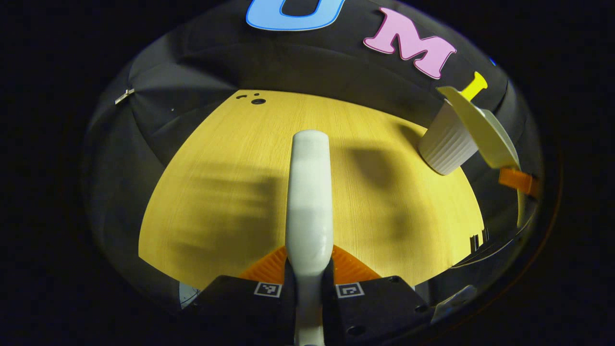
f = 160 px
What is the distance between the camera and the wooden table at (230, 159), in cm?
Roughly 30.3 centimeters
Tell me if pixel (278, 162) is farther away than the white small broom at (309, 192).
Yep
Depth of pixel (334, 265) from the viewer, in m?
Roughly 0.095 meters
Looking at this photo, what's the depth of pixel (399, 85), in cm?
Roughly 40.9 centimeters
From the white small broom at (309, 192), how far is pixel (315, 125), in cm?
Roughly 35.1 centimeters
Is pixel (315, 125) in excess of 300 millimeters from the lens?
Yep
